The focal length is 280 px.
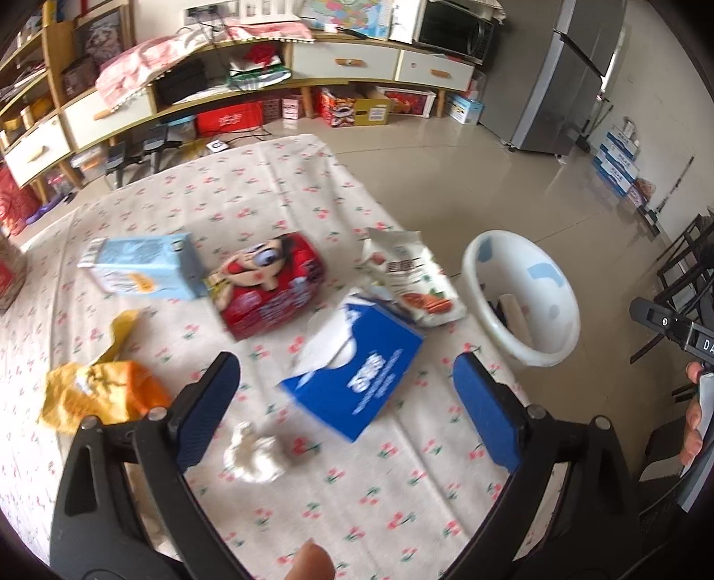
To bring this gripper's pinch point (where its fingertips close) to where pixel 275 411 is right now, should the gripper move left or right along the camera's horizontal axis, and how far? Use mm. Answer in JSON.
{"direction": "left", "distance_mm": 48}

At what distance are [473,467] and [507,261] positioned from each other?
0.300m

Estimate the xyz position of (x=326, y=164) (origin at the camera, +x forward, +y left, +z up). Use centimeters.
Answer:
(34.1, 2.4, 15.3)

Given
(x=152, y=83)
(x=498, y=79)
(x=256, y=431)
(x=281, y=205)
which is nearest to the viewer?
(x=256, y=431)

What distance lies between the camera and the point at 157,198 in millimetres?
271

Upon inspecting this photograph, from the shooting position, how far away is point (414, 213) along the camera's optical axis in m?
0.785

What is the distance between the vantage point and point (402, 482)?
149mm

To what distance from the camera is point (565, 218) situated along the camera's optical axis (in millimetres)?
954

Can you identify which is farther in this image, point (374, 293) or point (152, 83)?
point (152, 83)

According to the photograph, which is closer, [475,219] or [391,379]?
[391,379]

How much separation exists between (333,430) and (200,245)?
0.205m

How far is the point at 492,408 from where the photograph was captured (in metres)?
0.072

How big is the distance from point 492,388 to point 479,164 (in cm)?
125.1

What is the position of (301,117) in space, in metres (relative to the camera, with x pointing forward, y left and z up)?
(1.074, 0.198, 0.739)

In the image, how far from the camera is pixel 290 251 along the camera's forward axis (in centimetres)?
19.0

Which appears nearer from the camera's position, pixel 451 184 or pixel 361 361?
pixel 361 361

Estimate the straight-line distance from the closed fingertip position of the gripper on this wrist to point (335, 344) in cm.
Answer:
6.3

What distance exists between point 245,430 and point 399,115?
1.474 metres

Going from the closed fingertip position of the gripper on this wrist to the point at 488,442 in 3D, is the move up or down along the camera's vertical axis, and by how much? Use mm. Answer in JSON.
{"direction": "down", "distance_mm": 19}

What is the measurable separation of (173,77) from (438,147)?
114.6cm

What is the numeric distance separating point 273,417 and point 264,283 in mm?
93

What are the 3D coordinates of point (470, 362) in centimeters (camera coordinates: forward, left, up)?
(9.7, -4.9, -3.2)

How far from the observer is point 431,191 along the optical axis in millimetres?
861

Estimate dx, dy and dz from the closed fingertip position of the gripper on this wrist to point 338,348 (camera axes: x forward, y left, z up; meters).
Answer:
(0.057, 0.005, -0.012)

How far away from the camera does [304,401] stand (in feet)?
0.529

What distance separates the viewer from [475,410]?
8.4 centimetres

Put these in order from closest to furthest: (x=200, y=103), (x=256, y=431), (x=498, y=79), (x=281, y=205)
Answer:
(x=256, y=431), (x=281, y=205), (x=200, y=103), (x=498, y=79)
